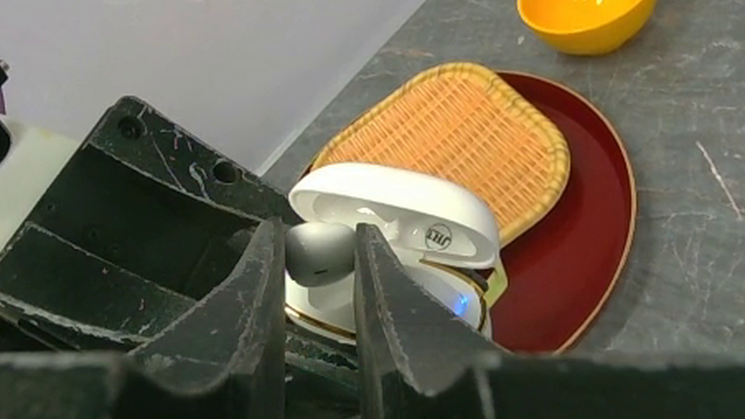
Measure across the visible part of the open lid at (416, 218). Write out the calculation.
Physical size ≈ 5.2 cm
Edge pixels: (289, 193), (497, 235)
Size in pixels = √((497 - 289)² + (235 - 193)²) = 212 px
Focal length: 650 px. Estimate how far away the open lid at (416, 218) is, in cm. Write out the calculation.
Depth = focal length × physical size / size in pixels = 650 × 5.2 / 212 = 15.9 cm
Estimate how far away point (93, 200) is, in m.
0.193
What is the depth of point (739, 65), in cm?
47.3
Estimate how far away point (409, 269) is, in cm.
16.2
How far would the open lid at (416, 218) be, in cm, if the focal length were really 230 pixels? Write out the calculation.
Depth = focal length × physical size / size in pixels = 230 × 5.2 / 212 = 5.6 cm
